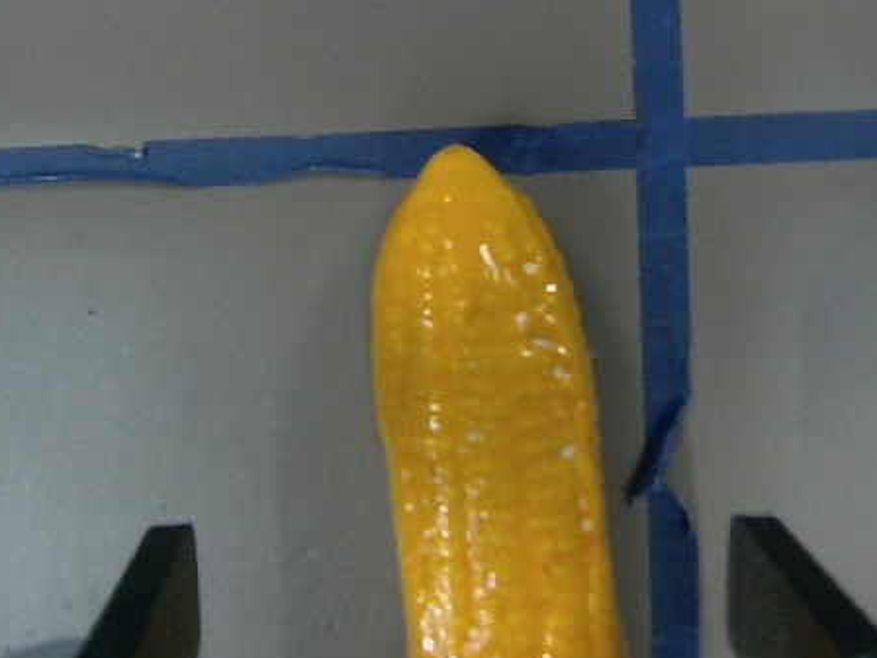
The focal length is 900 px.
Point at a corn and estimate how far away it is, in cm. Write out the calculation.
Position in the image: (484, 373)
Opposite edges: (381, 434), (593, 410)
Size in the image = sqrt((593 - 381)^2 + (434 - 410)^2) = 213 px
Actual size: about 3.7 cm
Distance = focal length * actual size / size in the image = 900 * 3.7 / 213 = 15.6 cm
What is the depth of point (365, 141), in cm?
18.3
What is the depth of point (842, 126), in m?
0.180
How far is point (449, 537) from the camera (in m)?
0.153
